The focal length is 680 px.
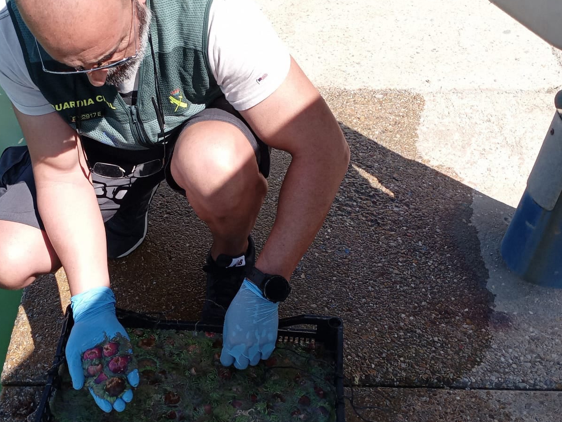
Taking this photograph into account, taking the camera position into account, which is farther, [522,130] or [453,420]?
[522,130]

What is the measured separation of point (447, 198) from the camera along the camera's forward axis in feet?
8.62

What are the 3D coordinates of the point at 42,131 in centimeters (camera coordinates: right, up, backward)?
(-68, 23, -186)

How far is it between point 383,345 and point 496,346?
0.34m

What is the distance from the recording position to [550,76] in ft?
10.7

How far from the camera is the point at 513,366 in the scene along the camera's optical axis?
2.08 meters

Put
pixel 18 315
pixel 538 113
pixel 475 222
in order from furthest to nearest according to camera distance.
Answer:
1. pixel 538 113
2. pixel 475 222
3. pixel 18 315

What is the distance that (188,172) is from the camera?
73.0 inches

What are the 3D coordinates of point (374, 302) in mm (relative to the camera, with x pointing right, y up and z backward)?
(301, -302, -2248)

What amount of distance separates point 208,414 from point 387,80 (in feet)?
6.47

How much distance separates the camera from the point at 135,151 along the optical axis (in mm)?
2019

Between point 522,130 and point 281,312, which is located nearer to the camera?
point 281,312

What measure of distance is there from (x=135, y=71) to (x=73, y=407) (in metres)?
0.90

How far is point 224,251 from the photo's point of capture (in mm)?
2105

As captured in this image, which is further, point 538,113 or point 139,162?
point 538,113

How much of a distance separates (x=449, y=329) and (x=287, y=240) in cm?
67

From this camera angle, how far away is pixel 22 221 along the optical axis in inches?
78.0

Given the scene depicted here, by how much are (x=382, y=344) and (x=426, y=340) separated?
14 cm

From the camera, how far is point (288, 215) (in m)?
1.85

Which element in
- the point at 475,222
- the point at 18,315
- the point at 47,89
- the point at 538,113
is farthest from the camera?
the point at 538,113

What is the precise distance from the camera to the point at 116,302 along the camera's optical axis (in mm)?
2042

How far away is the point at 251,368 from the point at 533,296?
1.01 metres

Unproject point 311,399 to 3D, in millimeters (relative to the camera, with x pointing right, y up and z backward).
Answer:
(81, -503, -1800)
